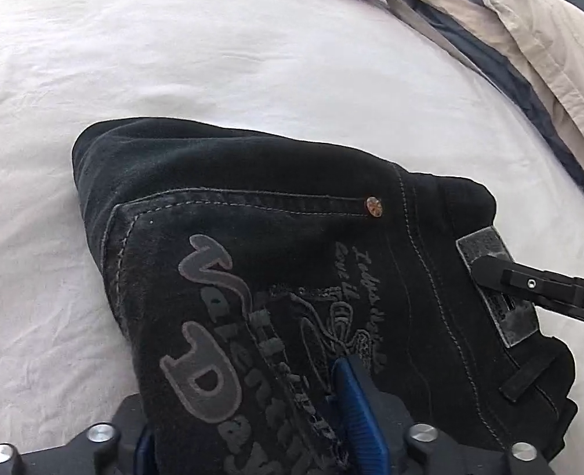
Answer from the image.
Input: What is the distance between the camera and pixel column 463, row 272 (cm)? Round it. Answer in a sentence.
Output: Looking through the camera, pixel column 463, row 272 is about 22 centimetres away.
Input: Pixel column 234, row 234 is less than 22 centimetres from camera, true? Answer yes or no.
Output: yes
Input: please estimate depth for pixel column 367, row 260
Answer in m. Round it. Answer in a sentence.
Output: In this image, the depth of pixel column 367, row 260 is roughly 0.18 metres.
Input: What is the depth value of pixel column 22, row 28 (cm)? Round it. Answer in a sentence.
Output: Along the camera's viewing axis, pixel column 22, row 28 is 21 centimetres out.
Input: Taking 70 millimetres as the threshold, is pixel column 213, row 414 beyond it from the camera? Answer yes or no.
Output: yes
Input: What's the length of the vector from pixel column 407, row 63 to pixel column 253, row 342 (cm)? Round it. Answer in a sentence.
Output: distance from pixel column 407, row 63 to pixel column 253, row 342 is roughly 56 centimetres
